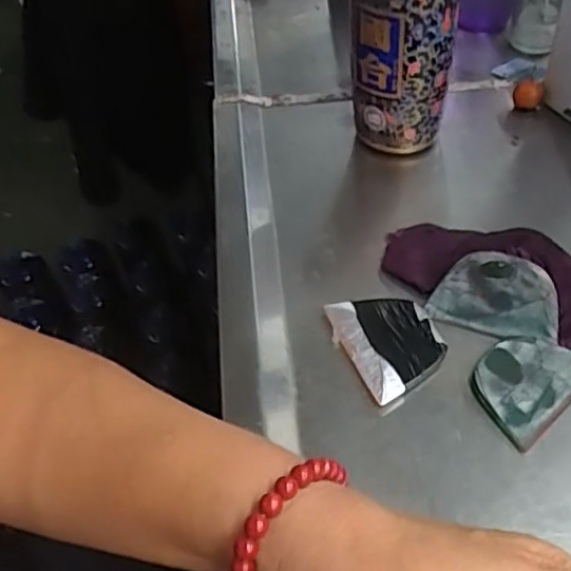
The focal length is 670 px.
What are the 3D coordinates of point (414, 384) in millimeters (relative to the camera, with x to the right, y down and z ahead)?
(81, 62, 404)

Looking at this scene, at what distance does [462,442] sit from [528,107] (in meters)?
0.367

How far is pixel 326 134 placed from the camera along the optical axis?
2.136ft

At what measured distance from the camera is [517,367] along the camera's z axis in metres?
0.400

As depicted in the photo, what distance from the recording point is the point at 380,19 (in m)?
0.502

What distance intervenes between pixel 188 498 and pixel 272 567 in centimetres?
4.0

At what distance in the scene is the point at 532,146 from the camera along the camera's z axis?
1.956 ft

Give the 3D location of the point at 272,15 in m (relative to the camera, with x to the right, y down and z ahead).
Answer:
(-0.009, -0.306, 0.795)

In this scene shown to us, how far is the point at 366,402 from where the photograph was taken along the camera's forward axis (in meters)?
0.407

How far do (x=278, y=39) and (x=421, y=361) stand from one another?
51.0cm

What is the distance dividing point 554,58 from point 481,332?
30.6 cm

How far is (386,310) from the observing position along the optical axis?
0.446 metres

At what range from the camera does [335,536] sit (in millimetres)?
201

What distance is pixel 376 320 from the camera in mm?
442

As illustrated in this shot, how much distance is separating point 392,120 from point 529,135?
0.141 m

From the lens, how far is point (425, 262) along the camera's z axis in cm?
46.6

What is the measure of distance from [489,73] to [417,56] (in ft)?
0.628

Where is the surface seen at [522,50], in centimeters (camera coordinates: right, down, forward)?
(25.8, -25.2, 71.3)
